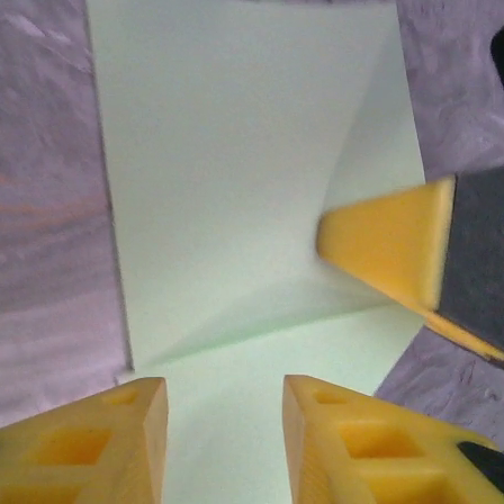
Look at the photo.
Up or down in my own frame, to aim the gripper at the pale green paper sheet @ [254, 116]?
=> Go up.
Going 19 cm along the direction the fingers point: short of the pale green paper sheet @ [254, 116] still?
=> No.
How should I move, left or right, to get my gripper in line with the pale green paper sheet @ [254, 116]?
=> Should be right.
